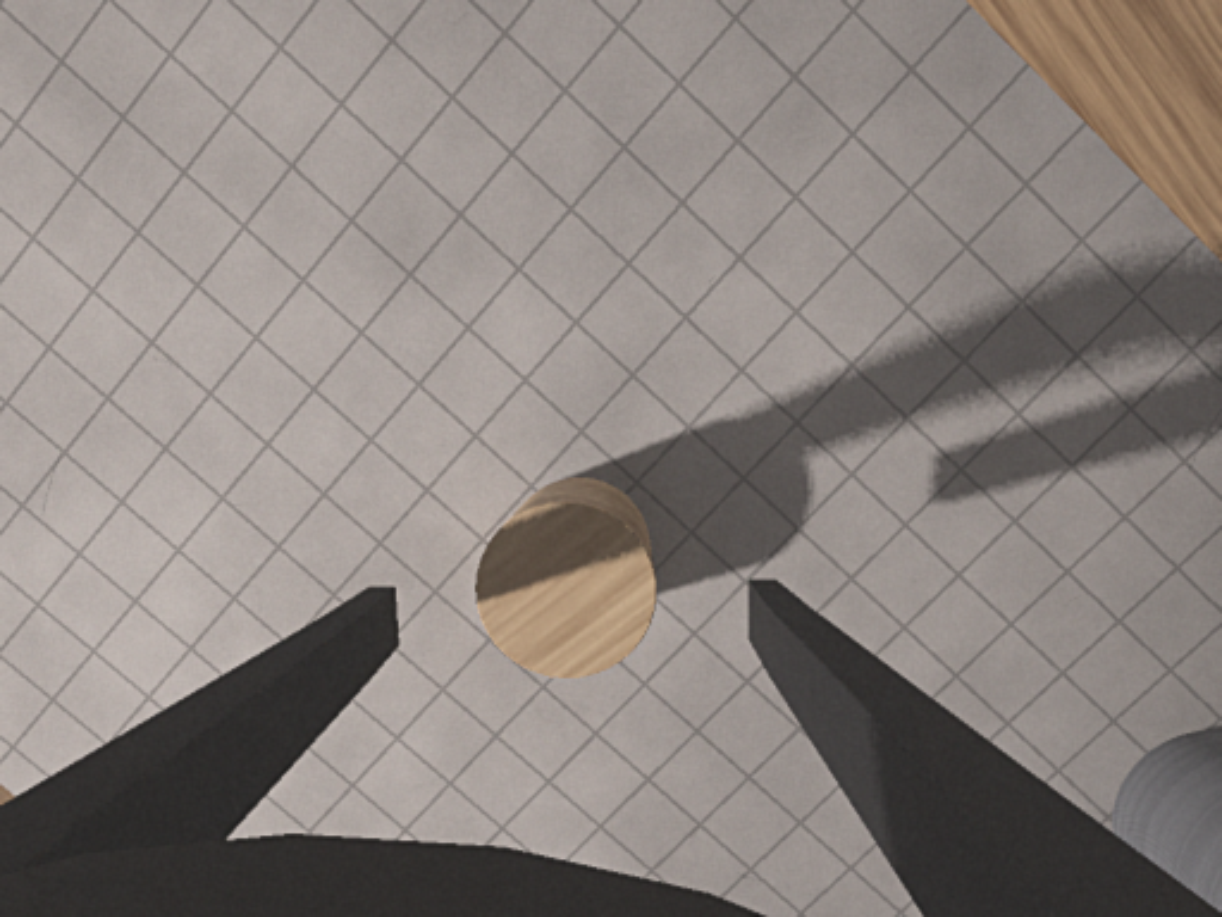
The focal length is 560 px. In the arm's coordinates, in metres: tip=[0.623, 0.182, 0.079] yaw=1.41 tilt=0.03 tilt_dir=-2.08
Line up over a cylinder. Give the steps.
Cylinder: pixel (569, 581)
Where the gripper would land: (577, 594)
Offset right in the image ≈ -0.001 m
Offset up in the image ≈ 0.003 m
Image right, in the arm's axes = (cos(yaw), sin(yaw)) = (cos(1.41), sin(1.41)) = (0.160, 0.987)
Image up, in the arm's axes = (-sin(yaw), cos(yaw)) = (-0.987, 0.160)
Move = offset right · image right + offset up · image up = -0.001 · (0.160, 0.987) + 0.003 · (-0.987, 0.160) = (-0.003, -0.001) m
Goal = tip + move = (0.623, 0.182) + (-0.003, -0.001) = (0.620, 0.181) m
Length of the move = √((-0.003)² + (-0.001)²) = 0.003 m
Lined up already (within 0.02 m)? 0.003 < 0.02, so yes
